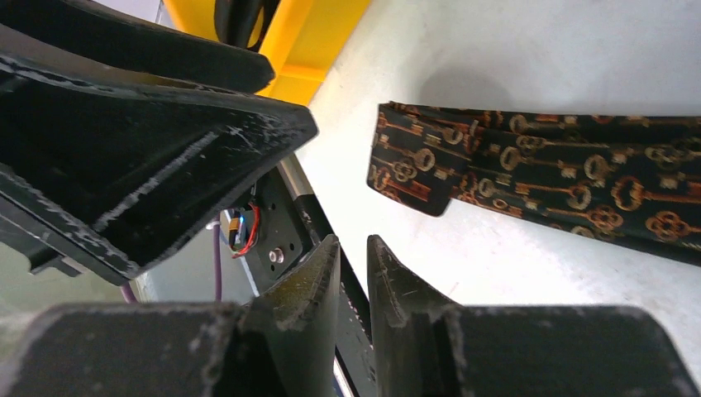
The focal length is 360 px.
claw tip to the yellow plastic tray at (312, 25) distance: 5.4 inches
